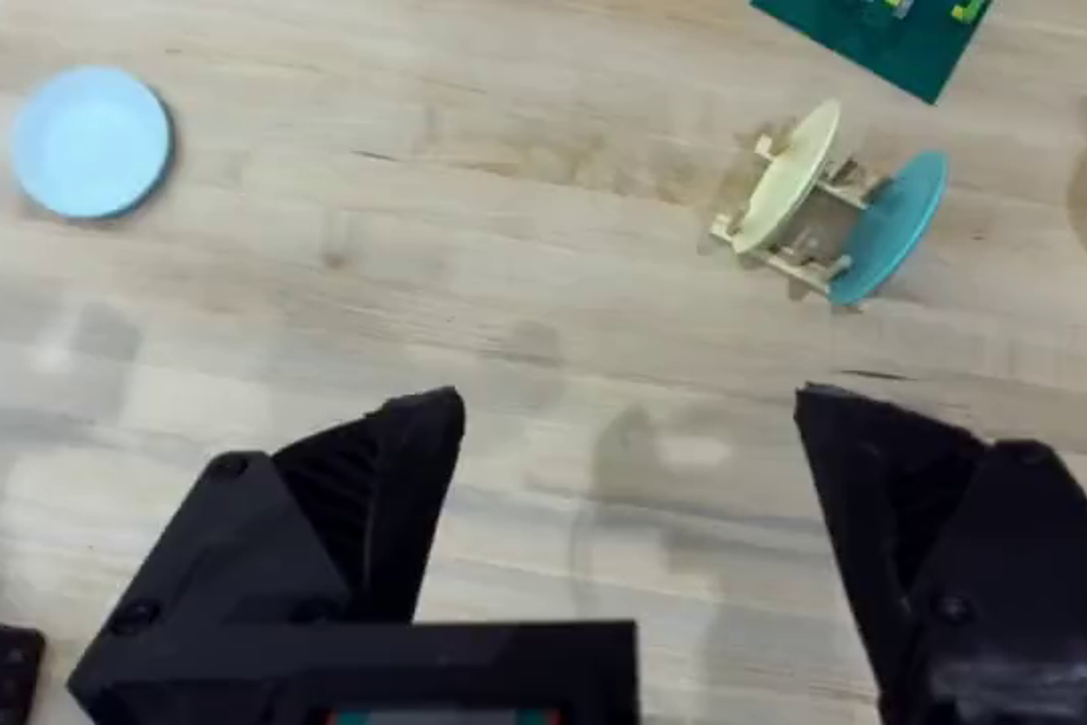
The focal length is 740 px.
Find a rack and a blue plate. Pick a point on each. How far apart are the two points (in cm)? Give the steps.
Rack: pixel (798, 246), depth ≈ 54.3 cm
Blue plate: pixel (93, 141), depth ≈ 55.0 cm
Difference in the image plane ≈ 53.1 cm
Depth difference = 55.0 - 54.3 = 0.7 cm
Straight-line distance = √(difference in the image plane² + depth difference²) = √(53.1² + 0.7²) = 53.1 cm
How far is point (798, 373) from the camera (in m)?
0.538
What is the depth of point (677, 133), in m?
0.556
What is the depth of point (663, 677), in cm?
51.6
